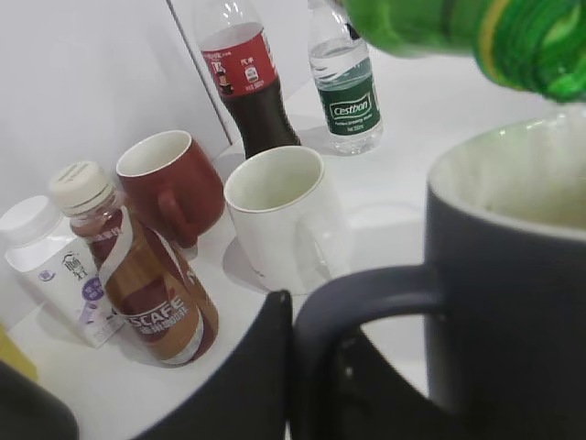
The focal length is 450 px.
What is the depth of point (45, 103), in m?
0.419
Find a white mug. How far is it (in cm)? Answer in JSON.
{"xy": [283, 214], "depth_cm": 31.7}
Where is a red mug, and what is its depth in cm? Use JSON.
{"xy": [168, 184], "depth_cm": 41.5}
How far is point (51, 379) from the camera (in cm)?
36.5
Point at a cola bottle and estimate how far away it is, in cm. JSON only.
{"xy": [246, 82], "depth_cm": 41.4}
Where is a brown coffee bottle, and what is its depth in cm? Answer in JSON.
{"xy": [142, 274], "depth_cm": 29.1}
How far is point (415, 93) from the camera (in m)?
0.557
